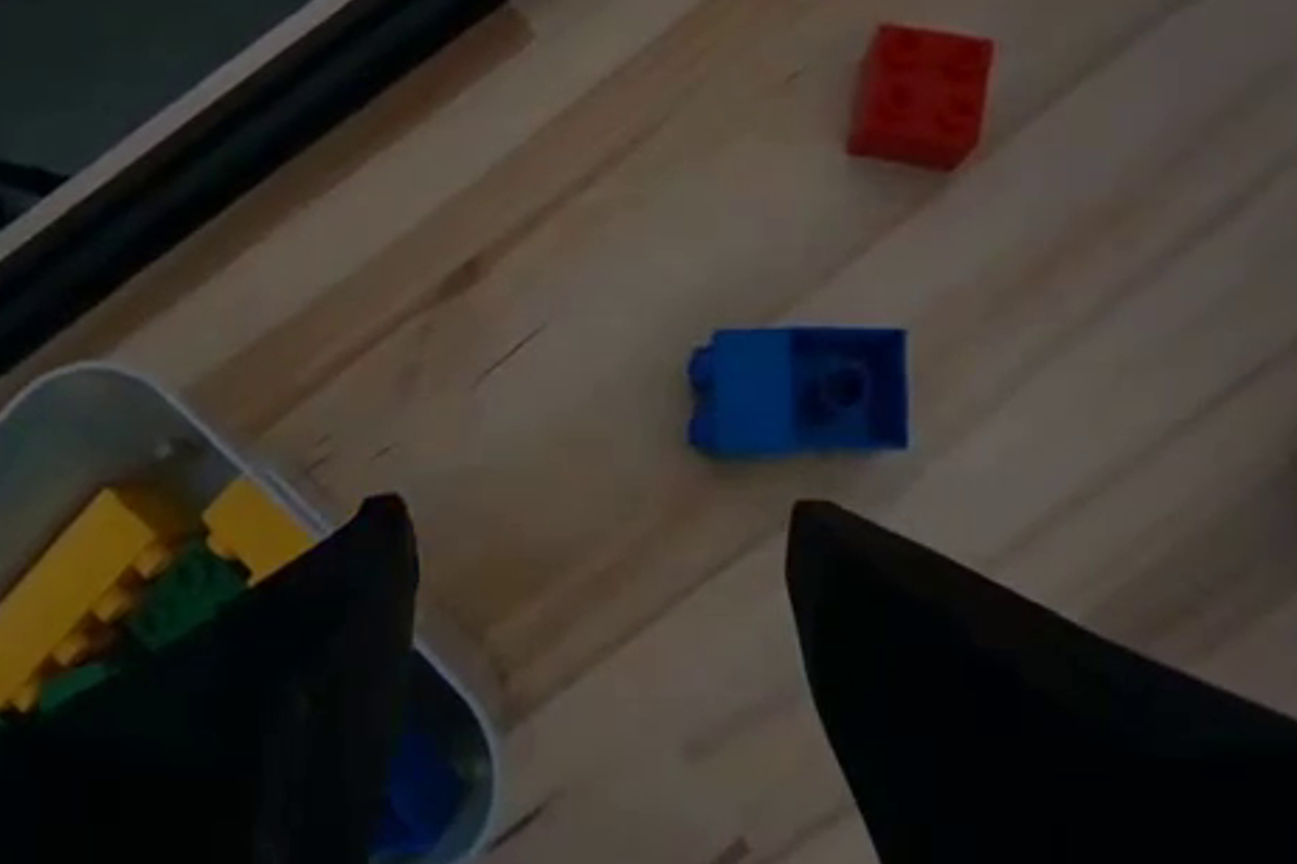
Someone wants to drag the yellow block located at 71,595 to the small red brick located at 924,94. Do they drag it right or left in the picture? right
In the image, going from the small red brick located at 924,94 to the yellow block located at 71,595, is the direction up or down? down
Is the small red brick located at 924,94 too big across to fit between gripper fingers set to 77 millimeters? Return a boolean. false
